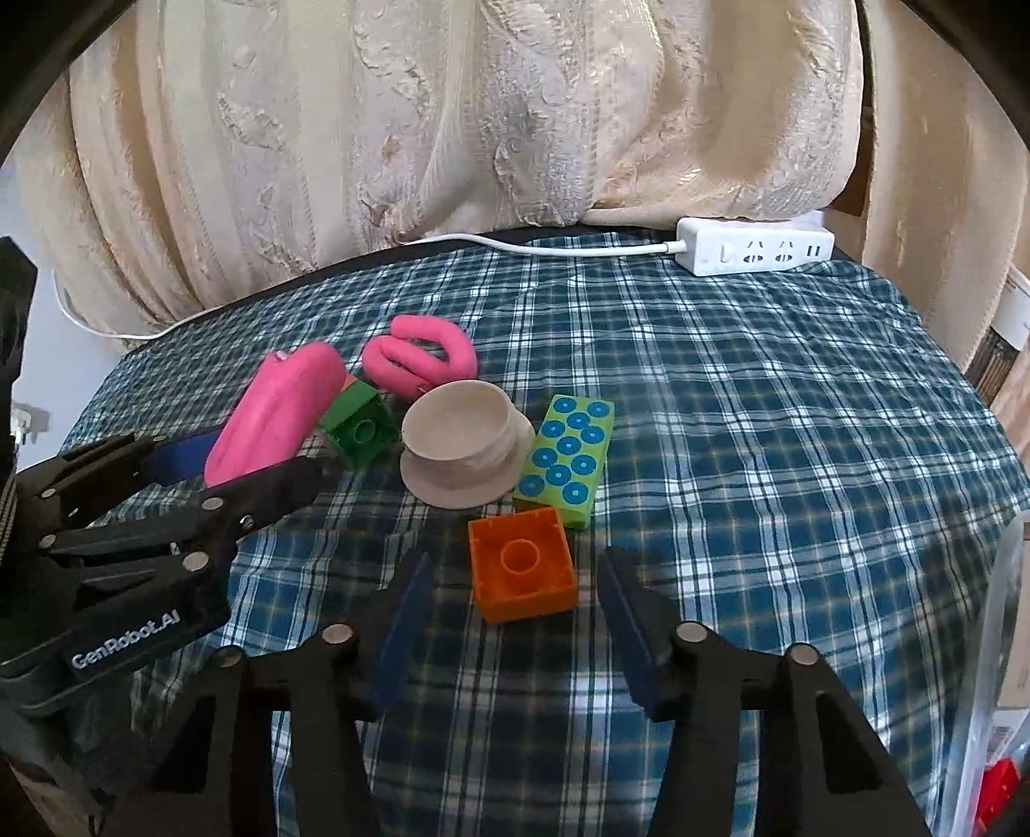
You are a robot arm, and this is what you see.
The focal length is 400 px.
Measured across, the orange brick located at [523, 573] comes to 3.2 cm.
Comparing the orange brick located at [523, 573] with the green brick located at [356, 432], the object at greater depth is the green brick.
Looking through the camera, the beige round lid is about 16.3 cm away.
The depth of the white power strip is 26.5 cm.
